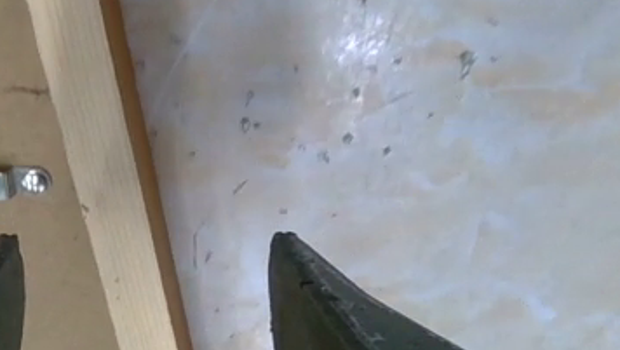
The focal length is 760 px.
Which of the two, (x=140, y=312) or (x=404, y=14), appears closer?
(x=404, y=14)

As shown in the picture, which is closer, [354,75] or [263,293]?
[354,75]

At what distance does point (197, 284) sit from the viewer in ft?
0.68

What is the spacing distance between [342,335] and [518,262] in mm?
125

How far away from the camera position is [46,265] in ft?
0.64

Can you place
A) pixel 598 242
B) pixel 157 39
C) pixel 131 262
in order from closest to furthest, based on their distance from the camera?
pixel 157 39
pixel 131 262
pixel 598 242

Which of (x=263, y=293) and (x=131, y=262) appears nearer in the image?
(x=131, y=262)

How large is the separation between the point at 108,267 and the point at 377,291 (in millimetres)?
73

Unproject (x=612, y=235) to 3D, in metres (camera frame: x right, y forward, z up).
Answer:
(0.075, 0.209, -0.015)

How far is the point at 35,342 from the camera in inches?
8.26

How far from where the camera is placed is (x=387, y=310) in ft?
0.36

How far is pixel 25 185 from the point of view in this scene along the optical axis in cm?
18.3

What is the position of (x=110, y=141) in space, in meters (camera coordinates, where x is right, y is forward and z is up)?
(-0.048, 0.175, 0.008)

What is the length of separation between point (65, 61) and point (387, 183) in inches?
3.33

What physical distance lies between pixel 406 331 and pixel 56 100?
0.11 metres

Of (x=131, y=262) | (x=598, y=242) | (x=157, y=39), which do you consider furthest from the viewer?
(x=598, y=242)

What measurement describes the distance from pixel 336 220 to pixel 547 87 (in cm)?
5.9

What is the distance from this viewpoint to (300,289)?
11.7cm

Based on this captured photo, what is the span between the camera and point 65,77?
0.17m

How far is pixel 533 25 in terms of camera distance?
0.18 meters

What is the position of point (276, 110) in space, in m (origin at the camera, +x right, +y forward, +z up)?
(-0.009, 0.181, 0.015)

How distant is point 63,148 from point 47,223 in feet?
0.08

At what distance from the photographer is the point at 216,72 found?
174 millimetres
